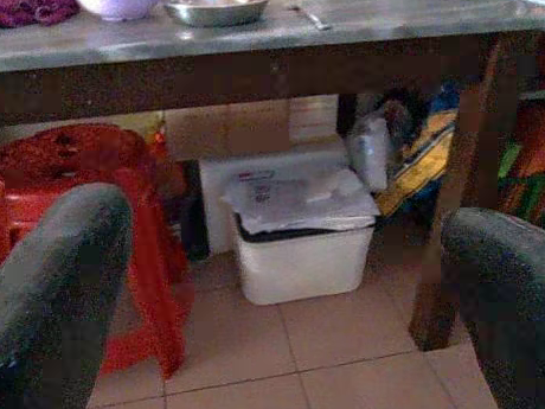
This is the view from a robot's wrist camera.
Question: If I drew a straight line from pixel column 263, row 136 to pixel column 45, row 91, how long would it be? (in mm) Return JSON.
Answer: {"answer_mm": 656}

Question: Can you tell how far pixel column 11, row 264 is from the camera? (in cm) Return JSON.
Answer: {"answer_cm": 6.9}

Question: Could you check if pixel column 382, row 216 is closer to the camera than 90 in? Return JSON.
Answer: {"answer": true}

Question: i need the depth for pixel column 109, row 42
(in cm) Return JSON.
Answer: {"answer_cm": 55.9}

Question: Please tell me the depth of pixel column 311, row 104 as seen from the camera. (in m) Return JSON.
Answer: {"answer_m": 1.192}

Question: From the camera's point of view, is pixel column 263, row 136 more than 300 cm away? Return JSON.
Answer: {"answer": false}

